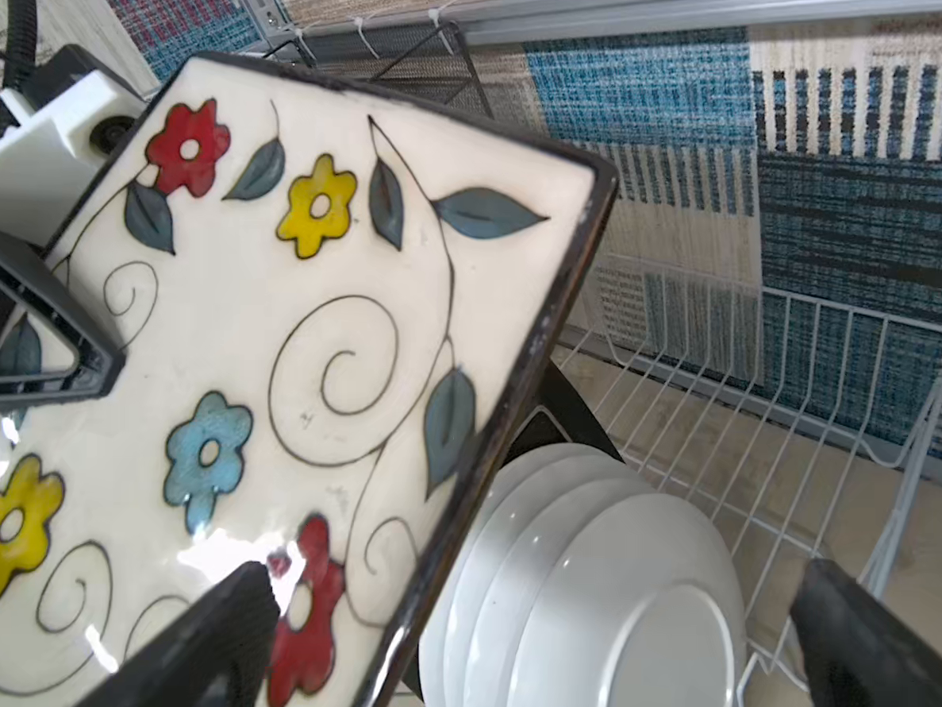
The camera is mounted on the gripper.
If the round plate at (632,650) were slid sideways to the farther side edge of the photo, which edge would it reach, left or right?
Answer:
Left
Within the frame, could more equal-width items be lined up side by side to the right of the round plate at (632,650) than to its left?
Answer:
No
